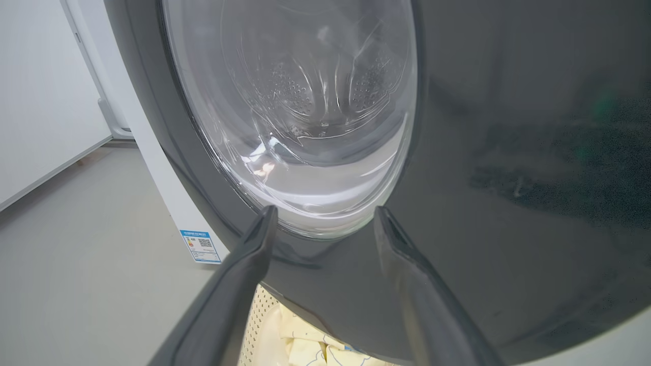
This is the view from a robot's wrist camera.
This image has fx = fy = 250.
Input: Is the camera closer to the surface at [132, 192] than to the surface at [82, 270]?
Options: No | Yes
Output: No
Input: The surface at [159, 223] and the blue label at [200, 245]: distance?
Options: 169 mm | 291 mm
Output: 291 mm
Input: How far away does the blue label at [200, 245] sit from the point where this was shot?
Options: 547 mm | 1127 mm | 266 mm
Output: 547 mm
